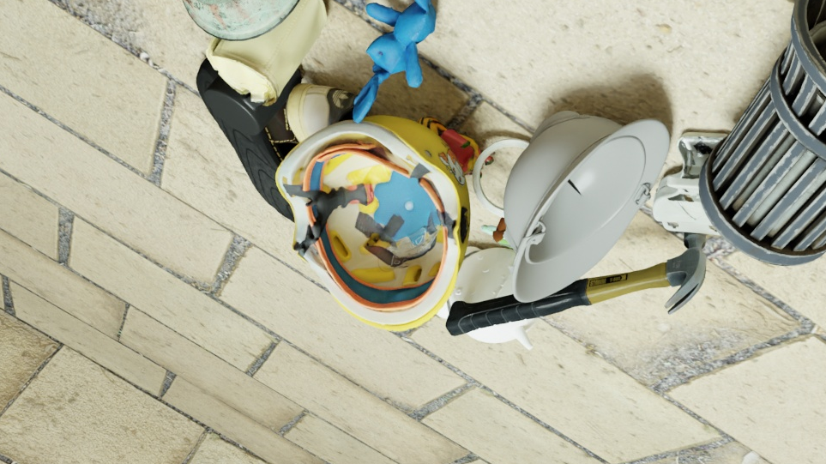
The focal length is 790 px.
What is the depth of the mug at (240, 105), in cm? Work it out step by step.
Edge pixels: (196, 80), (300, 80)
Actual span ≈ 12.5 cm
Span in pixels = 300 - 196 = 104 px
Distance = focal length · actual span / span in pixels = 790 · 12.5 / 104 = 95.0 cm
